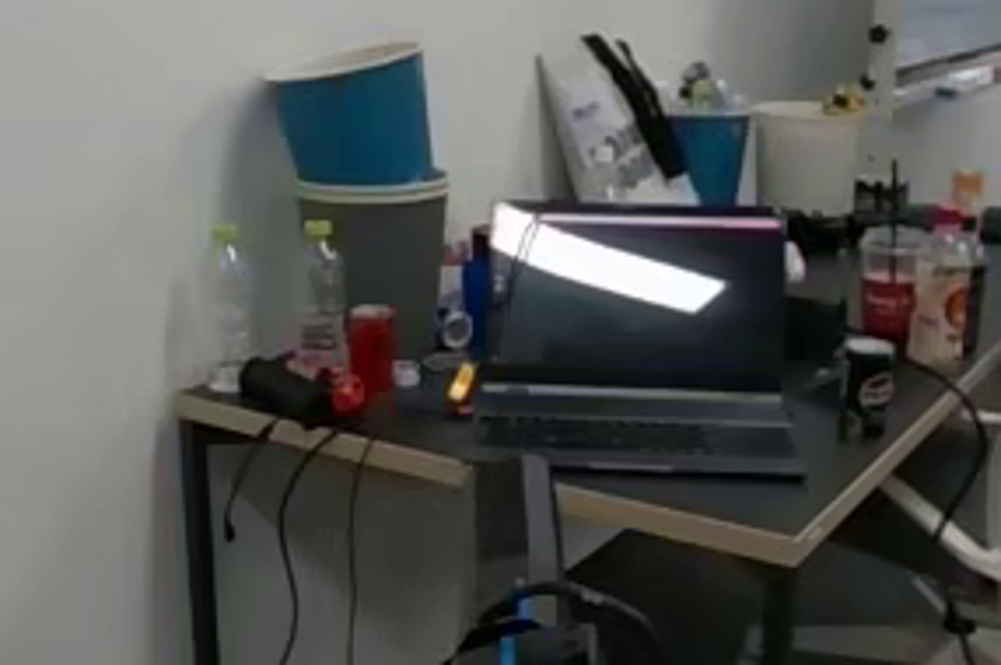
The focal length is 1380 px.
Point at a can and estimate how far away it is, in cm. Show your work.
Location: (866, 372)
Endpoints: (868, 337), (868, 435)
Span in the image = 435 - 337 = 98 px
Real span ~ 11.0 cm
Depth = focal length * real span / span in the image = 1380 * 11.0 / 98 = 154.9 cm
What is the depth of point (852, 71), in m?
3.559
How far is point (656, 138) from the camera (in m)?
2.389
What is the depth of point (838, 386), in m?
1.688
